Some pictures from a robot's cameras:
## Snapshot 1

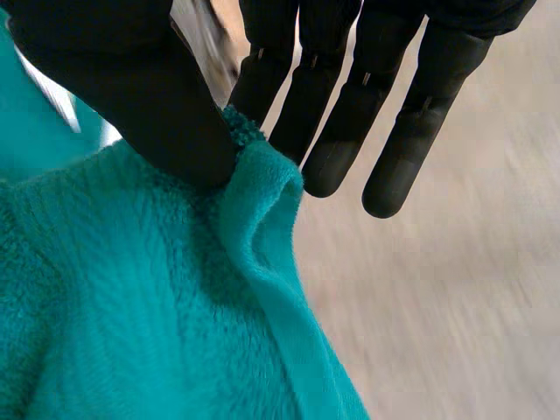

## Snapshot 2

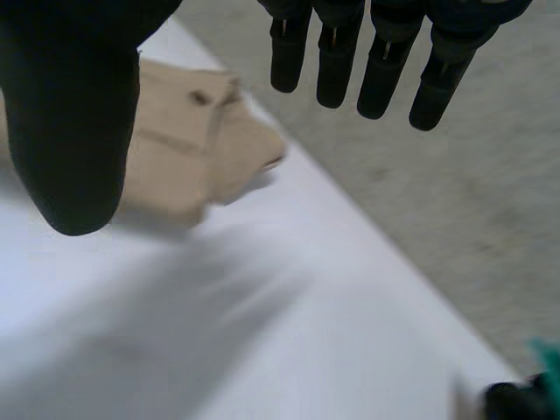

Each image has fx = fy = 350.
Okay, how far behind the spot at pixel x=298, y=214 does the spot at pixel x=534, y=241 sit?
71 mm
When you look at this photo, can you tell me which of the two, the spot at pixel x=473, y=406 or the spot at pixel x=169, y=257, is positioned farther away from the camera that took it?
the spot at pixel x=473, y=406
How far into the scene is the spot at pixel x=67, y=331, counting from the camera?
172 mm
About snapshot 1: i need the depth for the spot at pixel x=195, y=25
489 mm
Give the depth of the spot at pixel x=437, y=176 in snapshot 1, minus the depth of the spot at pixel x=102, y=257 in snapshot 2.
424 mm
